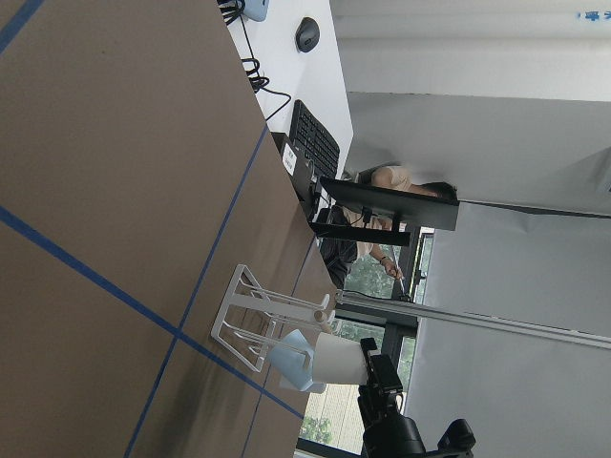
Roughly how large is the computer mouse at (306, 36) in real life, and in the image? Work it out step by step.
Real size ~ 8.8 cm
Edge pixels: (300, 50), (315, 21)
Apparent size = sqrt((315 - 300)**2 + (50 - 21)**2) = 33 px
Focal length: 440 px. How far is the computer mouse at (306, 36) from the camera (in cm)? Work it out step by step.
Depth = focal length * real size / apparent size = 440 * 8.8 / 33 = 117.3 cm
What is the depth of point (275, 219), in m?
0.900
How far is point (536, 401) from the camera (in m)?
2.291
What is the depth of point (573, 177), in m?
2.474
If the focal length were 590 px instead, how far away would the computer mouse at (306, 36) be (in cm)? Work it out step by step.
Depth = focal length * real size / apparent size = 590 * 8.8 / 33 = 157.3 cm
